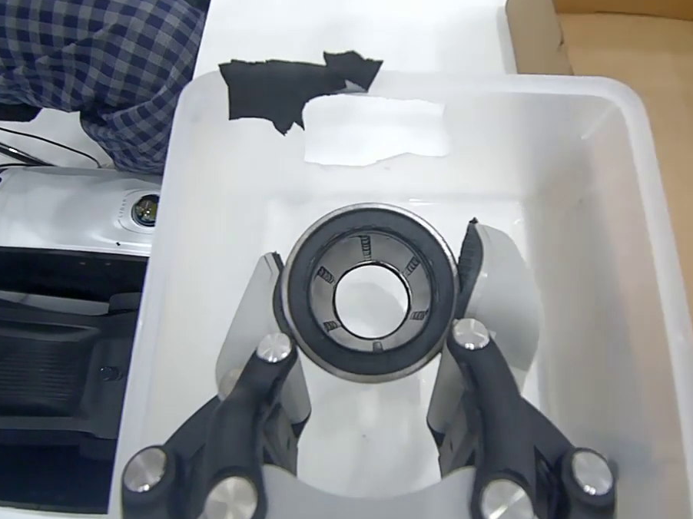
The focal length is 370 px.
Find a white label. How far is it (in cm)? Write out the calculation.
Location: (375, 128)
Endpoints: (304, 130), (446, 130)
Size in the image = 446 - 304 = 142 px
Actual size ≈ 6.9 cm
Depth = focal length × actual size / size in the image = 370 × 6.9 / 142 = 18.0 cm
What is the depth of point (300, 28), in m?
0.286
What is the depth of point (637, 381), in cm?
13.9
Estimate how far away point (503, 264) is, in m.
0.104
